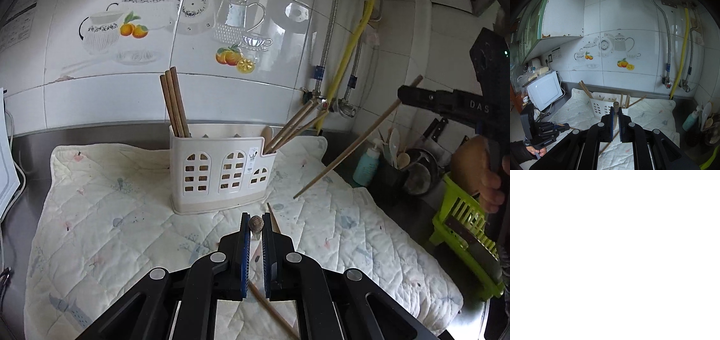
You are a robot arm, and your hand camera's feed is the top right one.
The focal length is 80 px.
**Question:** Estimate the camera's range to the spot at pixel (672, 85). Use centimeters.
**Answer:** 39.4 cm

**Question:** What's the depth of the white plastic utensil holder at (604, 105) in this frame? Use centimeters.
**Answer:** 37.3 cm

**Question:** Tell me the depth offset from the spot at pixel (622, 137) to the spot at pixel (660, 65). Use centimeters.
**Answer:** 30.7 cm

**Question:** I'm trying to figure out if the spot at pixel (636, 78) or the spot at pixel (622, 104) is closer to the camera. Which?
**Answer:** the spot at pixel (622, 104)

